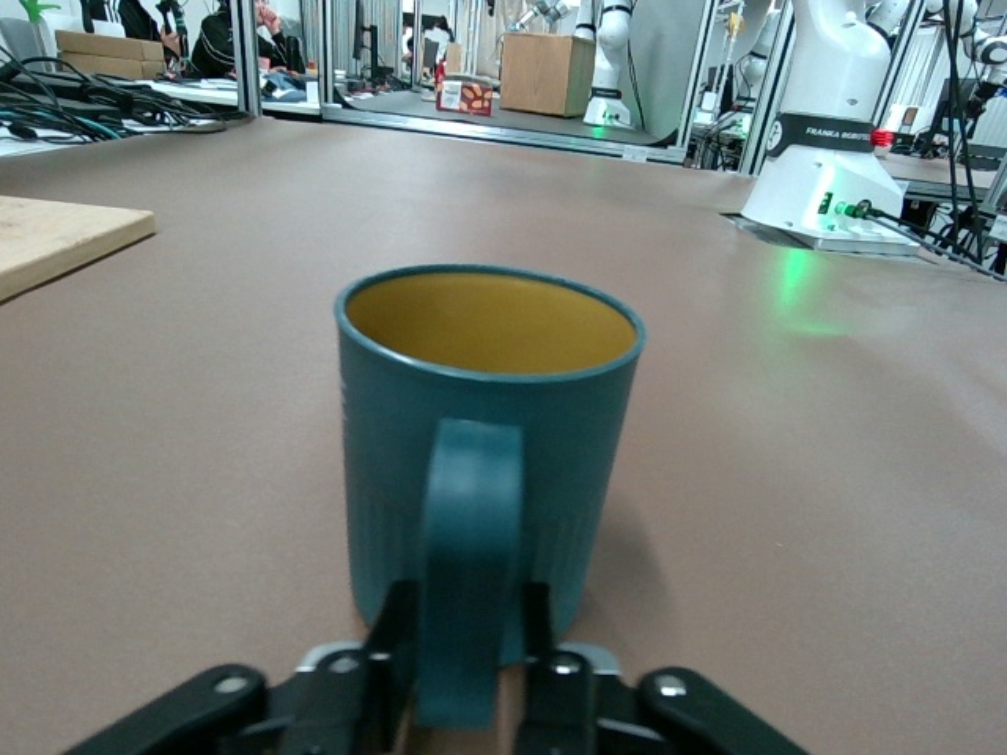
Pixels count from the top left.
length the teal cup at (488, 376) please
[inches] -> 4.6 inches
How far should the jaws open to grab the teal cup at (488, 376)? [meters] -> 0.067 meters
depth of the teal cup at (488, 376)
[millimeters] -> 121 millimeters
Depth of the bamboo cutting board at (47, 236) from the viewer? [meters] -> 0.424 meters
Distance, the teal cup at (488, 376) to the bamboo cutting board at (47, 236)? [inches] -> 17.8 inches
